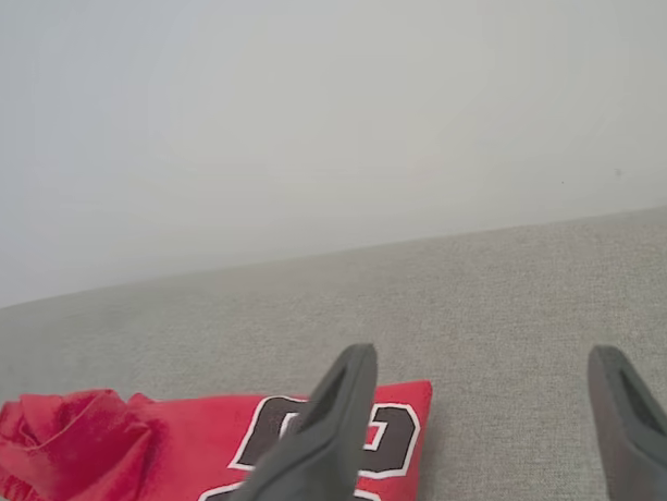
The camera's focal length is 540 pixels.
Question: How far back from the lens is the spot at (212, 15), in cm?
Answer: about 66.9 centimeters

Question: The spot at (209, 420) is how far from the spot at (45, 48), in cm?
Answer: about 62.1 centimeters

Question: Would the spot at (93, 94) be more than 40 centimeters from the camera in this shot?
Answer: yes

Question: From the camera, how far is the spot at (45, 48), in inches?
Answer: about 29.6 inches

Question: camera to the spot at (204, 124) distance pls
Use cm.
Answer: about 73.6 centimeters

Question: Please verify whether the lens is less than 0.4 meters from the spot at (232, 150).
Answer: no

